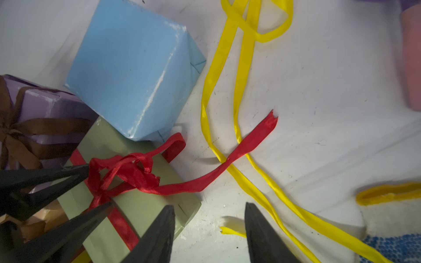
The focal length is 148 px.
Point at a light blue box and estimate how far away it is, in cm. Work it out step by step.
Location: (136, 67)
Endpoints: (110, 123), (160, 15)
Apparent size = sqrt((160 - 110)^2 + (123 - 15)^2) = 119 px
Actual size: about 12.8 cm
Depth = focal length * actual size / apparent size = 148 * 12.8 / 119 = 15.9 cm
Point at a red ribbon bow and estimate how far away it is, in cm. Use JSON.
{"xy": [141, 173], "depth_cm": 16.4}
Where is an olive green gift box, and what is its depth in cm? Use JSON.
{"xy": [141, 204], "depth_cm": 17.3}
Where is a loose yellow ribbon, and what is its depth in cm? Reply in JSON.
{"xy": [240, 82], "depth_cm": 21.0}
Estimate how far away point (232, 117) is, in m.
0.22
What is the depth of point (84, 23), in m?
0.29
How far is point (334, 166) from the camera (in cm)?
18.5
